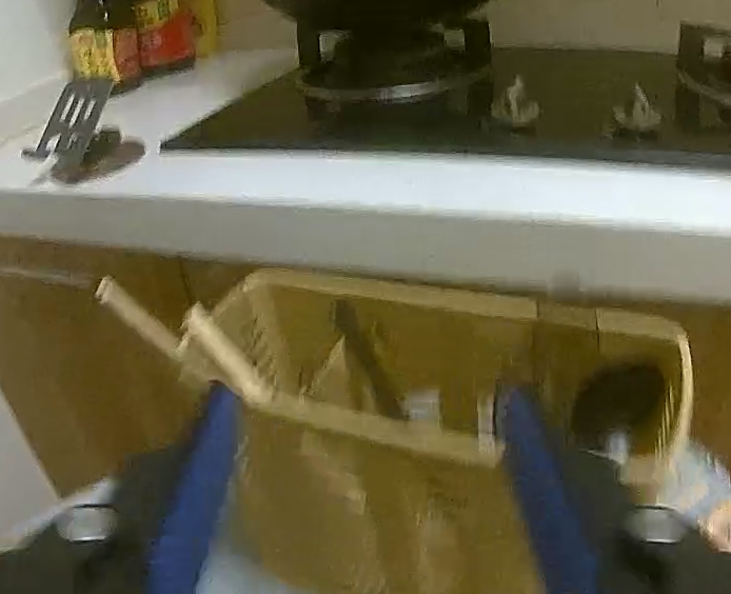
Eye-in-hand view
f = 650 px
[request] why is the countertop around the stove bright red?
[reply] it isn't red, the countertop is white.
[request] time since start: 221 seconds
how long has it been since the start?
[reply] 221 seconds
[request] Could you check which is nearer to the camera, the point at <78, 124> or the surface at <396, 245>?
[reply] surface at <396, 245>
[request] Estimate the true distance between the yellow plastic utensil basket at <431, 488> and the point at <78, 124>. Answer in inches.
[reply] 18.2
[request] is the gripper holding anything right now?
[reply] nothing that i can see between its fingers
[request] What's the camera depth reading for the white counter at <589, 224> (inches)?
[reply] 14.5
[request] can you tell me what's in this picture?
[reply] it's a blurry view of a kitchen counter with a stove and some bottles on it, and a basket with a few things inside in front of the cabinets.
